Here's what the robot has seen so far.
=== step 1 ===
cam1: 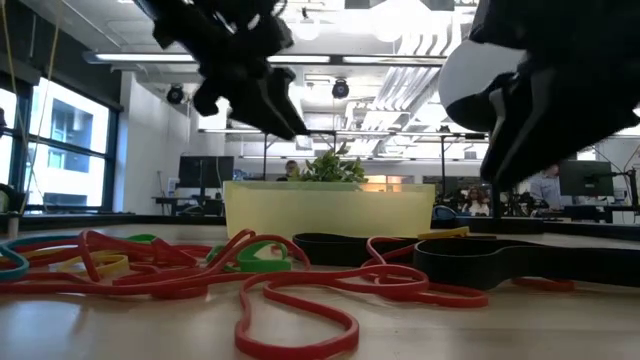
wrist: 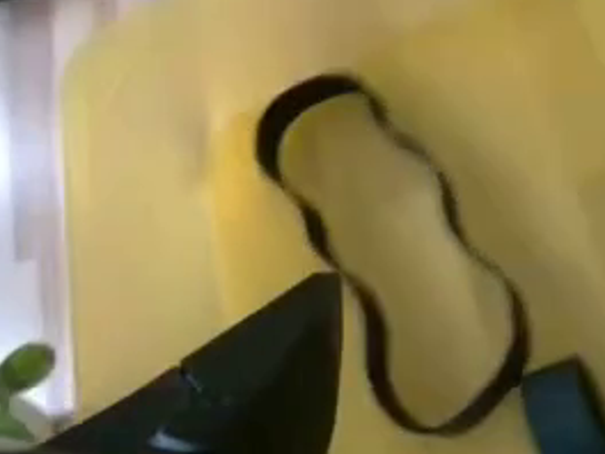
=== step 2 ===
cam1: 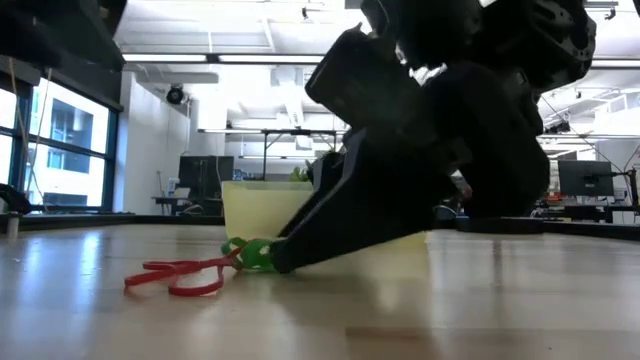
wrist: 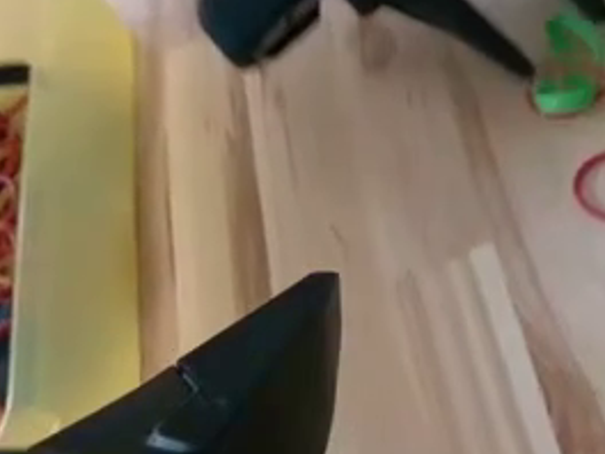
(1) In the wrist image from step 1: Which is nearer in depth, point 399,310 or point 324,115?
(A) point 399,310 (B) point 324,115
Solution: (A)
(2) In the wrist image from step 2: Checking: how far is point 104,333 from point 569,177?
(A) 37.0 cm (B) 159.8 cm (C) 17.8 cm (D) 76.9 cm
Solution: (C)
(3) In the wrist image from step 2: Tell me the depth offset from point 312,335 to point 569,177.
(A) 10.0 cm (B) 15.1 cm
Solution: (B)
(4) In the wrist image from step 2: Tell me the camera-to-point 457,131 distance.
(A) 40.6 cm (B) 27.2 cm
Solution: (B)
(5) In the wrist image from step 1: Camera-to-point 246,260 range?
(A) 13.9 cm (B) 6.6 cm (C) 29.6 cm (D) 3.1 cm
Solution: (C)
